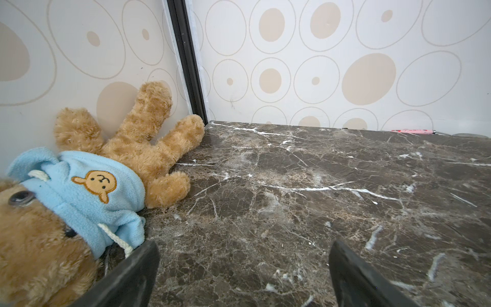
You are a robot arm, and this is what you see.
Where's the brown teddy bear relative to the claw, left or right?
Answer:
left
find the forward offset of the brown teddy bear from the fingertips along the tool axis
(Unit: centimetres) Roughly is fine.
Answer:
3 cm
